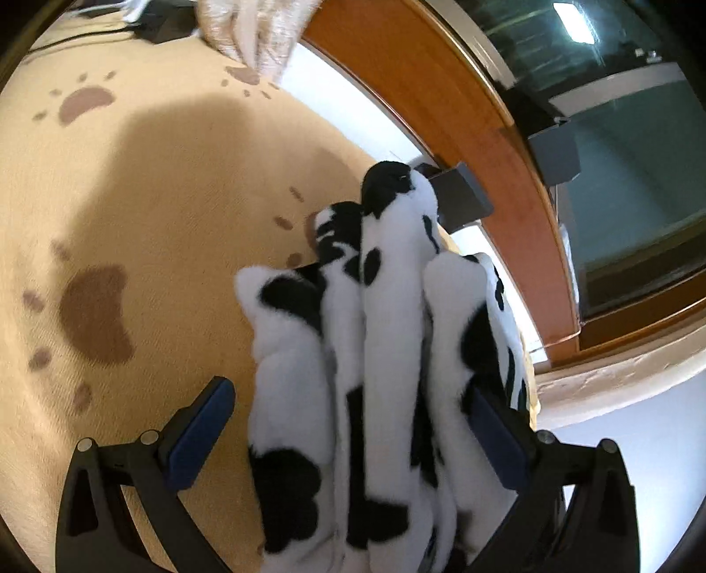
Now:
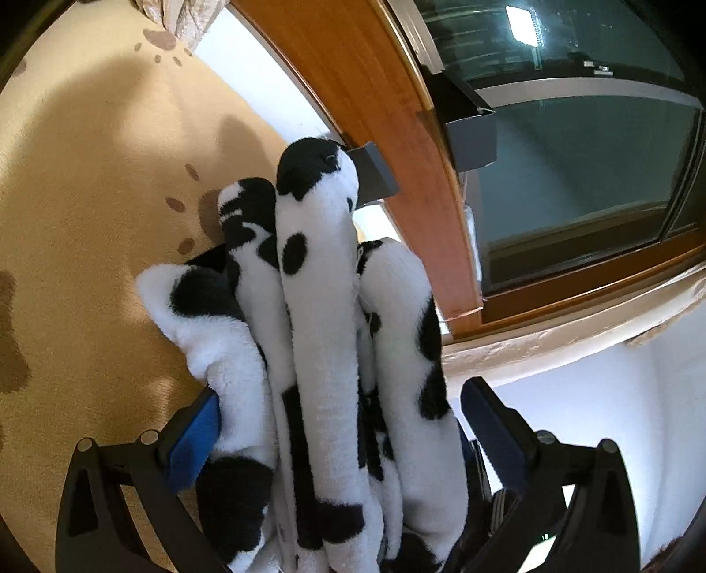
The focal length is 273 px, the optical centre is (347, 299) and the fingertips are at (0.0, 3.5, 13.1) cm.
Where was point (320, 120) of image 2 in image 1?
[412, 144]
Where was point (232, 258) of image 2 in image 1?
[321, 274]
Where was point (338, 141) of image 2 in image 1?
[431, 164]
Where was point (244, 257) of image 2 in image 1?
[332, 272]
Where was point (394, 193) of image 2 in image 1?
[489, 212]
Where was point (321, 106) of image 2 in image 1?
[410, 130]
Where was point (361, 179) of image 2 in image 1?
[444, 198]
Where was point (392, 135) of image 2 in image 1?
[480, 155]
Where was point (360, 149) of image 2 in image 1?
[452, 170]
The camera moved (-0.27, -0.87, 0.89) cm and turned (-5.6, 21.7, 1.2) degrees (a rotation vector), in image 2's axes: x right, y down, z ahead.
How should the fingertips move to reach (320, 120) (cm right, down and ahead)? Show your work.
Same point in image 1: (412, 144)
Lens distortion: too large to triangulate
Estimated depth ≈ 25.1 cm
Right of the camera ≈ -3.0 cm
Down from the camera ≈ -19.5 cm
Offset = (right, down, depth) - fingertips = (-3.0, -19.5, 25.1) - (0.0, 3.5, 13.1) = (-3.0, -23.0, 12.0) cm
Between the fingers? no
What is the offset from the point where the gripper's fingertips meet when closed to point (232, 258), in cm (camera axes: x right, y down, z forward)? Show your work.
Same point in image 1: (321, 274)
Lens distortion: too large to triangulate
Estimated depth ≈ 11.3 cm
Right of the camera ≈ -5.2 cm
Down from the camera ≈ -1.8 cm
Offset = (right, down, depth) - fingertips = (-5.2, -1.8, 11.3) - (0.0, 3.5, 13.1) = (-5.2, -5.3, -1.8) cm
Between the fingers? no
